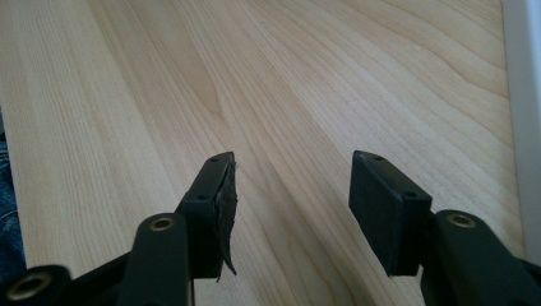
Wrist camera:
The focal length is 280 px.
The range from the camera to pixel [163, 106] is 16 cm.
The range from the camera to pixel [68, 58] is 19 cm.
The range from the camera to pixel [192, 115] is 15 cm.
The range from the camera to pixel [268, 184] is 13 cm.
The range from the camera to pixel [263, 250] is 12 cm.
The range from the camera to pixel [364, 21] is 15 cm.
